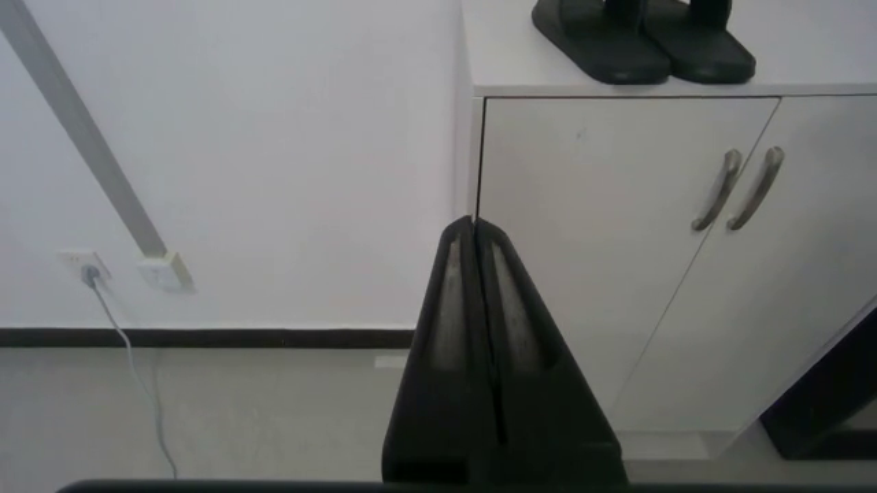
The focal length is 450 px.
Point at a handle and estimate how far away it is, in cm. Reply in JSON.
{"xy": [732, 156], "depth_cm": 34.0}
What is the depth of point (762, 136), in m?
0.334
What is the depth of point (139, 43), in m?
0.516
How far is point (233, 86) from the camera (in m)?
0.552
